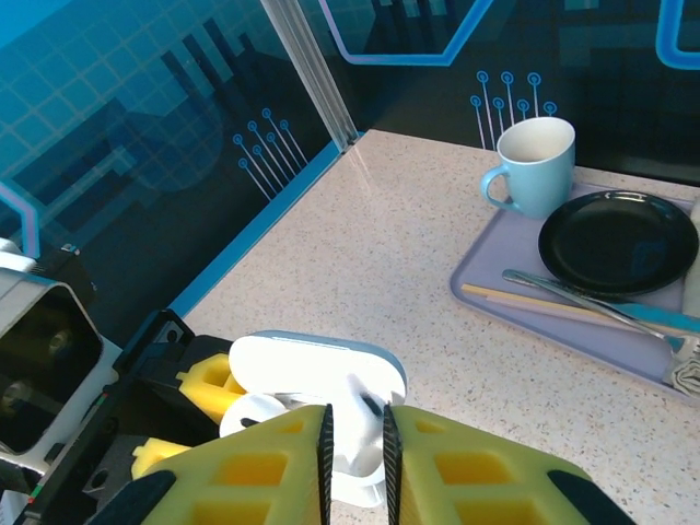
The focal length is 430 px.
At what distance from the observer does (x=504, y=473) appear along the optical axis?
0.207 ft

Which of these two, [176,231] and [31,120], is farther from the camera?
[176,231]

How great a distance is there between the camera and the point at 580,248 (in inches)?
18.93

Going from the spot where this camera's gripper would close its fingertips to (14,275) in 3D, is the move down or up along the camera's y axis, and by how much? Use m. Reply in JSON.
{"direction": "up", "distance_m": 0.032}

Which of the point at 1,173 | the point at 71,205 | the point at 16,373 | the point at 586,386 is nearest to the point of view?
the point at 16,373

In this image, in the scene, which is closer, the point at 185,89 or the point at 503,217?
the point at 503,217

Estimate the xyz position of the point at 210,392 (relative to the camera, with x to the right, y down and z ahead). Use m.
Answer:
(-0.052, 0.047, 0.159)

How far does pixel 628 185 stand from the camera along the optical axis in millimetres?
527

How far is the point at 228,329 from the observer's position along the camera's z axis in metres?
0.648

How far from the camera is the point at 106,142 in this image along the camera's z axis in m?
0.616

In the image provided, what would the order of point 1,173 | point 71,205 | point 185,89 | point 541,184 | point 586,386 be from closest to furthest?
point 586,386 → point 541,184 → point 1,173 → point 71,205 → point 185,89

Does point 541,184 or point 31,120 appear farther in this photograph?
point 31,120

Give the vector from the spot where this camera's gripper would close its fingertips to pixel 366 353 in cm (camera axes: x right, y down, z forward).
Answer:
(0.3, -1.0, 3.0)

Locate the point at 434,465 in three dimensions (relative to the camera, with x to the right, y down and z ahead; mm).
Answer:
(13, 31, 66)

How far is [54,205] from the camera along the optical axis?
23.48 inches

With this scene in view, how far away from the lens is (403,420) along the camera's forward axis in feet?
0.261

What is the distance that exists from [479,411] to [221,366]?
0.338 metres

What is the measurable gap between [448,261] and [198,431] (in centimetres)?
43.5

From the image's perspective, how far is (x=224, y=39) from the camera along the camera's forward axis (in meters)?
0.680

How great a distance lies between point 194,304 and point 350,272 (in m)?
0.297

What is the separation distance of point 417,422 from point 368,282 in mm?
518

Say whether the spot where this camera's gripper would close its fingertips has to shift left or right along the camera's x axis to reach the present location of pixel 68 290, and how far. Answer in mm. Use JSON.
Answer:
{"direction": "left", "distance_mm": 88}

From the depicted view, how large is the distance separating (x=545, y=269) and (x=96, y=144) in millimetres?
626

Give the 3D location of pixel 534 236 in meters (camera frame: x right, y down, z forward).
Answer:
(0.226, -0.037, 0.528)

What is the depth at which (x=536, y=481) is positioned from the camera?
5.9cm

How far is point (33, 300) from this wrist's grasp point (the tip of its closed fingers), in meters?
0.099

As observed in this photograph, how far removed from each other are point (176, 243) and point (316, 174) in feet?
0.953
